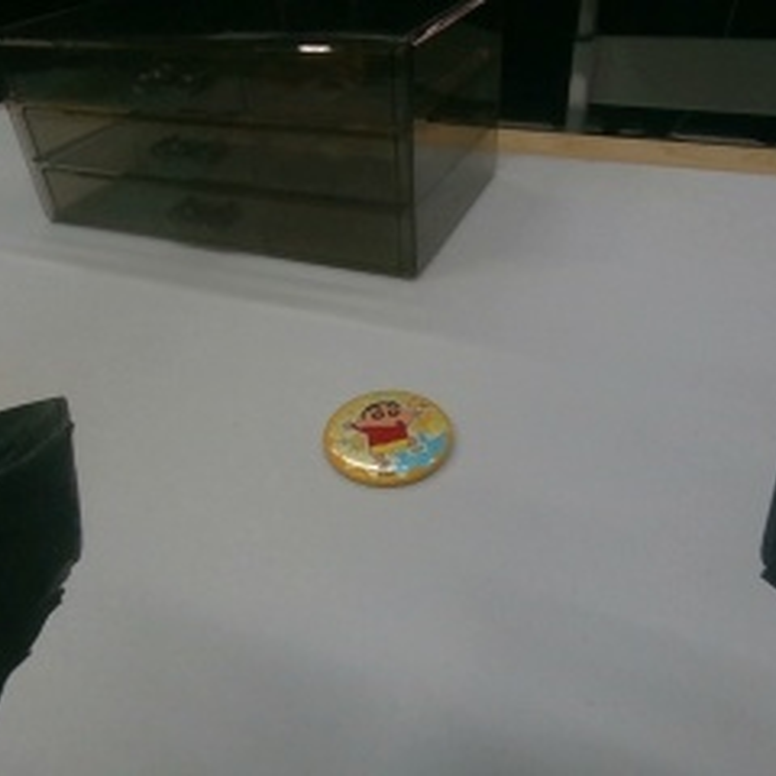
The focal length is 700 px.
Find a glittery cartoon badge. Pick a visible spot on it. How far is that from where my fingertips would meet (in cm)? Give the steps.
Where the fingertips would meet: pixel (403, 441), depth ≈ 11.2 cm
Glittery cartoon badge: pixel (389, 431), depth ≈ 24.2 cm
Forward = object depth − fingertip depth = 24.2 − 11.2 = 13.0 cm
Right of the fingertips ≈ 0.6 cm
Down from the fingertips ≈ 0.6 cm
Straight-line distance = √(forward² + right² + down²) = √(13.0² + 0.6² + 0.6²) = 13.0 cm
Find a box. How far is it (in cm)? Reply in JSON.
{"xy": [269, 127], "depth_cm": 31.4}
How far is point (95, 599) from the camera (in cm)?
20.4
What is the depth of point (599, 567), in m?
0.20
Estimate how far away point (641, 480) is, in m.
0.22
